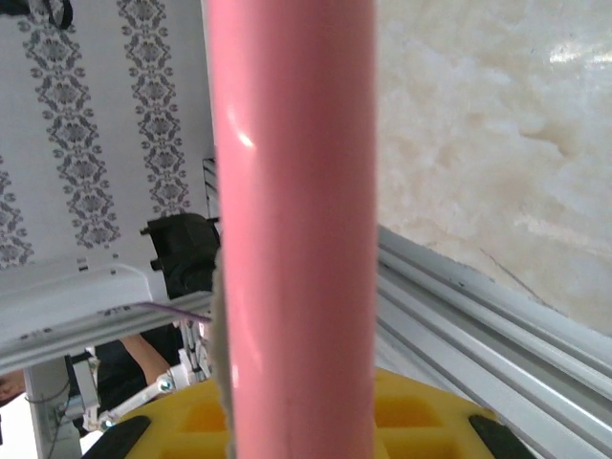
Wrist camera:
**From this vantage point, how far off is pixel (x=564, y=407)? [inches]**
7.5

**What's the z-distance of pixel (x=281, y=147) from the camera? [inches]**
1.6

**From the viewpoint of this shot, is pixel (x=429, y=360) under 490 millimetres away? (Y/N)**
Y.

